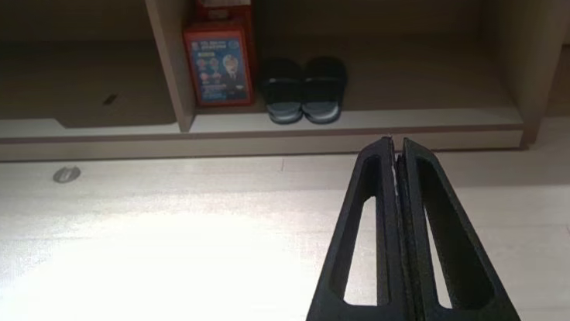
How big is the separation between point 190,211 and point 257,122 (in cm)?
26.1

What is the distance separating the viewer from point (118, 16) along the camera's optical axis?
1559 millimetres

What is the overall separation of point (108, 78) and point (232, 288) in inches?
30.08

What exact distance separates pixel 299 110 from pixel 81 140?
510 mm

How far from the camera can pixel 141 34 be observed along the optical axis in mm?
1582

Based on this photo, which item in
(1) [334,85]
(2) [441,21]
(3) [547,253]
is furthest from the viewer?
(2) [441,21]

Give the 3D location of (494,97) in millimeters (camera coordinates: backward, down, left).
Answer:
(-1205, -159, -523)

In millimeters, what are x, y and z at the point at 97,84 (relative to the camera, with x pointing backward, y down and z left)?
(-1408, -201, 485)

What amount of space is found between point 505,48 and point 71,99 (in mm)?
1110

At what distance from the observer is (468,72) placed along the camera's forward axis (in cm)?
130.2

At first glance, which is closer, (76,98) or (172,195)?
(172,195)

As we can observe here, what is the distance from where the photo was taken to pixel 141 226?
108.2 centimetres

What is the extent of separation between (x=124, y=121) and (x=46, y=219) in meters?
0.283

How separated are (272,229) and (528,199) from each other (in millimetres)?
550

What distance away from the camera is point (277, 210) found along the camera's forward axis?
107.7cm

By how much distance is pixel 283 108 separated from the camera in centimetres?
119.0

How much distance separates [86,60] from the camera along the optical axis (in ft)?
4.957

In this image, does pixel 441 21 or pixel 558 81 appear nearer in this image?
pixel 558 81

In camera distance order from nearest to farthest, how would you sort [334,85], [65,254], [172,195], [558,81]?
1. [65,254]
2. [172,195]
3. [334,85]
4. [558,81]

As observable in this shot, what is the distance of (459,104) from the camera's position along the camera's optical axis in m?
1.197

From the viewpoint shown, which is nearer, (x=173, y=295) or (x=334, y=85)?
(x=173, y=295)

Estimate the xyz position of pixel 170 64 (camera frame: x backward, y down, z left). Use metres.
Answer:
(-1.101, -0.200, 0.233)

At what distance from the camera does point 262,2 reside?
149.7cm
